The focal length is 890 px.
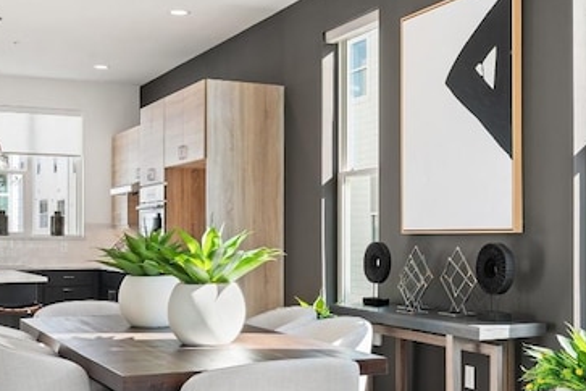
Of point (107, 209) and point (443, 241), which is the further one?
point (107, 209)

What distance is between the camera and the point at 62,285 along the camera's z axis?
897 cm

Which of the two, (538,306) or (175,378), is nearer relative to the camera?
(175,378)

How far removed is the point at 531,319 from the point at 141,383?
6.90 ft

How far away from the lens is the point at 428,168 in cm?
475

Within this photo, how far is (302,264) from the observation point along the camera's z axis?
617 cm

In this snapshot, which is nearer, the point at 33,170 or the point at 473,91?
the point at 473,91

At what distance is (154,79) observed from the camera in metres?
9.48

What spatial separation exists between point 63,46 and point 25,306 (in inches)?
93.1

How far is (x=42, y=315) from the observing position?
4.43m

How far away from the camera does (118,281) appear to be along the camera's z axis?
8.49 metres

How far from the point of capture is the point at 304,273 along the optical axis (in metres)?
6.15

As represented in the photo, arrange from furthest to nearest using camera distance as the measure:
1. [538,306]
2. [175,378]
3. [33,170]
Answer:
[33,170]
[538,306]
[175,378]

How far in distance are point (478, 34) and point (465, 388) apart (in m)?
1.79

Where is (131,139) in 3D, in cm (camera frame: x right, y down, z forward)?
(-160, -55, 890)

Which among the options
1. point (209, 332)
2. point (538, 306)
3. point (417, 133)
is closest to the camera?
point (209, 332)

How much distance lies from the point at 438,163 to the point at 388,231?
705 millimetres

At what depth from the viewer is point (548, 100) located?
4.00m

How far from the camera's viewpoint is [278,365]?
8.26ft

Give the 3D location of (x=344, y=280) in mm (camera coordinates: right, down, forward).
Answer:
(340, 557, 5819)

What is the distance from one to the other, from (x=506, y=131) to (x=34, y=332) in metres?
2.35

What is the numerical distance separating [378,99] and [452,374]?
1993 millimetres

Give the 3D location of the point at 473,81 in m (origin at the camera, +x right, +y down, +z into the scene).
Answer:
(0.90, -0.57, 4.44)
